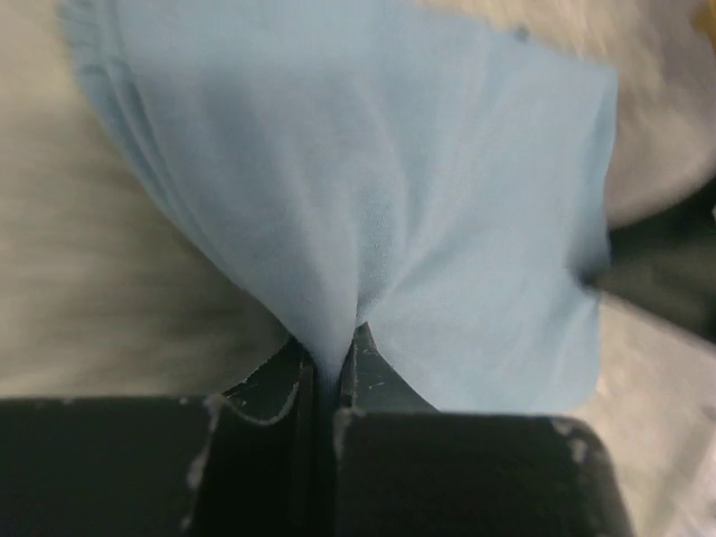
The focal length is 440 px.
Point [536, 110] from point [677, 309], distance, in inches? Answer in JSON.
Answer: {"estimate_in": 5}
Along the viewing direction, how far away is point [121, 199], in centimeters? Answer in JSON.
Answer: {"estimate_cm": 13}
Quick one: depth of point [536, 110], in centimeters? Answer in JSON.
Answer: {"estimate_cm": 26}
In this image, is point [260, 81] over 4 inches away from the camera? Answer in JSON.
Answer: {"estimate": true}
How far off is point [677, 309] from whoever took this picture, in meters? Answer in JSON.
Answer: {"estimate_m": 0.23}
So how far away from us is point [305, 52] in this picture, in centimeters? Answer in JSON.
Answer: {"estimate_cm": 16}
